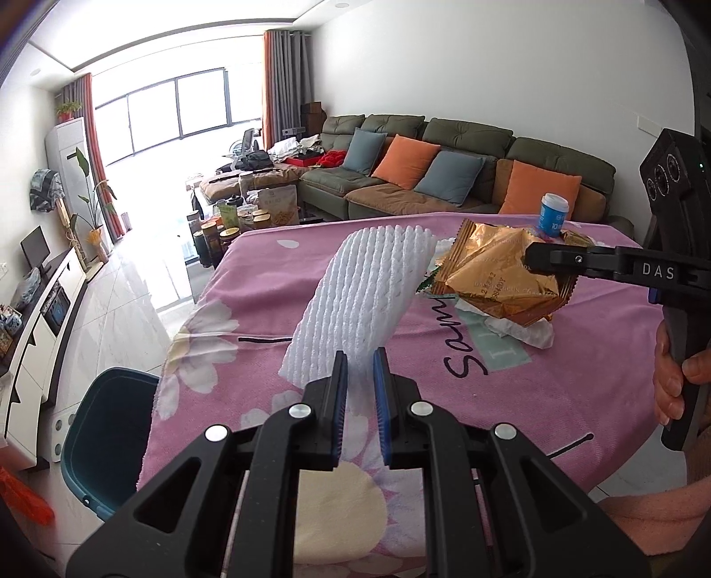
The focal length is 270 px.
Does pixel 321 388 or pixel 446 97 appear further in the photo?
pixel 446 97

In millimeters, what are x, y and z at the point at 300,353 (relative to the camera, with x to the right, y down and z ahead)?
(-30, 36, 140)

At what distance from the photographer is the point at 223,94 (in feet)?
11.081

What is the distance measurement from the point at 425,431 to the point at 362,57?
10.381 ft

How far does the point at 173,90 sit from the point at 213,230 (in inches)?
167.56

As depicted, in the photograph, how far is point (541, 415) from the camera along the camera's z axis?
160 mm

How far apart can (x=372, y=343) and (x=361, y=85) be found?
3054 millimetres

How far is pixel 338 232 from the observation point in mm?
415

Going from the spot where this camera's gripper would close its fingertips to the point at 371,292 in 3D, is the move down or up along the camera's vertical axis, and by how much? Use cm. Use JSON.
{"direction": "up", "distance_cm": 3.2}

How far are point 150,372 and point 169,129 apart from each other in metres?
4.267

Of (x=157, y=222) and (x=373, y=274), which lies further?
(x=157, y=222)

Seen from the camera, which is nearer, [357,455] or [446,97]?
[357,455]

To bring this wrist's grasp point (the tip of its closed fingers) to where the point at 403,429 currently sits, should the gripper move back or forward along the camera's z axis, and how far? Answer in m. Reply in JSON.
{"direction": "back", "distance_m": 0.056}

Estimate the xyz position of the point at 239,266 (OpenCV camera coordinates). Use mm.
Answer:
(-156, -26, 336)

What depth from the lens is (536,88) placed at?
3.557 ft

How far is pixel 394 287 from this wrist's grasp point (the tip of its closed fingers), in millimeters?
40

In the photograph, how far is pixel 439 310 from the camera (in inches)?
10.49

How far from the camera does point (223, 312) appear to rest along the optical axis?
0.854 ft

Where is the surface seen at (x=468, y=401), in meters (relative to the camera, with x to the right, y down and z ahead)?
(0.083, 0.086, 0.180)

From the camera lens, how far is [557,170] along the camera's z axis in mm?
1106

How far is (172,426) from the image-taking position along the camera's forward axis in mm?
156

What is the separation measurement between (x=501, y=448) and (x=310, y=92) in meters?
4.044

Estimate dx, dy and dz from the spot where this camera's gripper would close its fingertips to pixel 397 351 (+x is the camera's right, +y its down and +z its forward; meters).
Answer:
(0.034, 0.021, 0.094)

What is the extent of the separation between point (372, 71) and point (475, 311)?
2.845 metres

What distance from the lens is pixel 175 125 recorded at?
10.461 feet

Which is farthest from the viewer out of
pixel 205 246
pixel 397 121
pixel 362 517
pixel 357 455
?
pixel 397 121

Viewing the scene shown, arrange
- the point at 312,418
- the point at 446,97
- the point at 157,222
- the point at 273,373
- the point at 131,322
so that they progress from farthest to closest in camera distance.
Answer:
the point at 157,222 > the point at 446,97 > the point at 131,322 > the point at 273,373 > the point at 312,418
